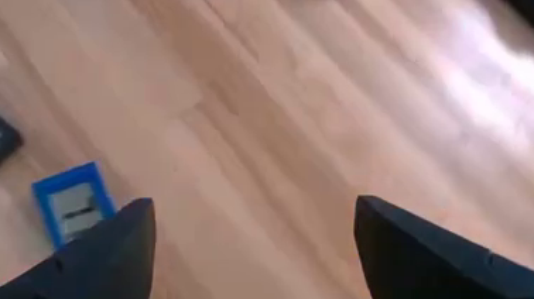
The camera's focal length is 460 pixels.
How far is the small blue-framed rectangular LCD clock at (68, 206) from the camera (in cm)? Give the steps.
Real span ~ 3.4 cm
Edges: (42, 217), (106, 191)
Span in the image = sqrt((106 - 42)**2 + (217 - 191)**2) = 69 px
Distance from the camera = focal length * real span / span in the image = 460 * 3.4 / 69 = 22.7 cm
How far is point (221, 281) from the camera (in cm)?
25.4
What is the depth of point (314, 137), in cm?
30.4
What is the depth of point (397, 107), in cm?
32.9
